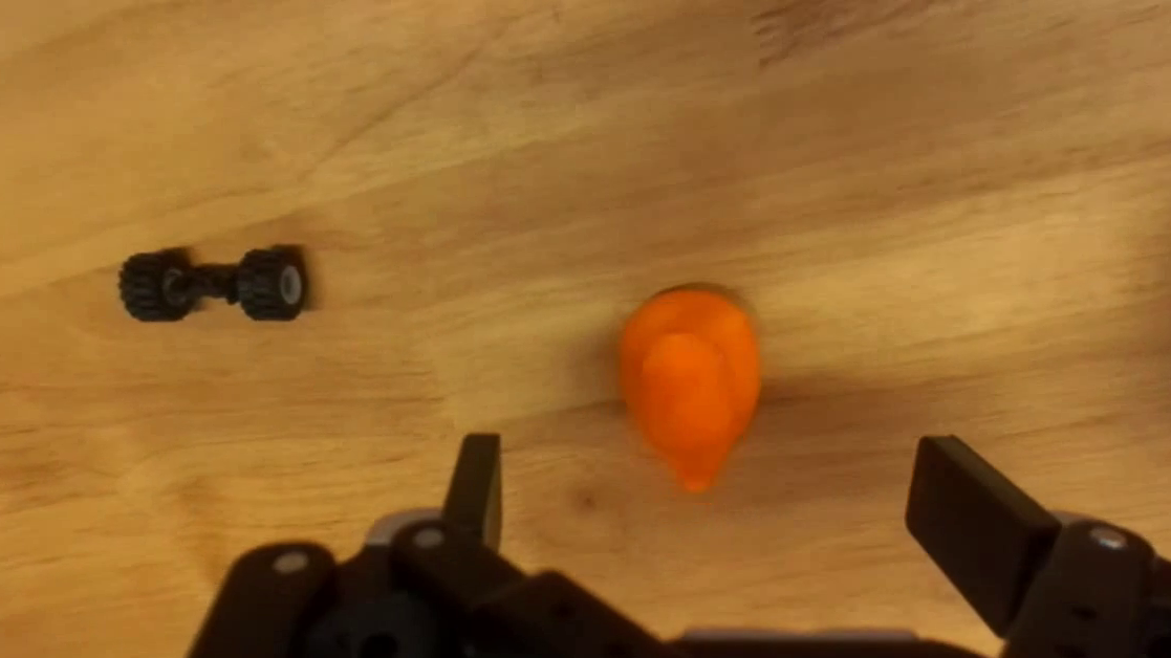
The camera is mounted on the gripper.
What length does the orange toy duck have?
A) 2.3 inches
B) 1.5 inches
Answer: A)
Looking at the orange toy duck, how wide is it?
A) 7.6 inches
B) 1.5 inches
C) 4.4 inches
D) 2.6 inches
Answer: B)
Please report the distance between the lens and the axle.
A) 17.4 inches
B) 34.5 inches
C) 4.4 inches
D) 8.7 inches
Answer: D)
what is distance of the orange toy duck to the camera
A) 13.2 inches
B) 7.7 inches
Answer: B)
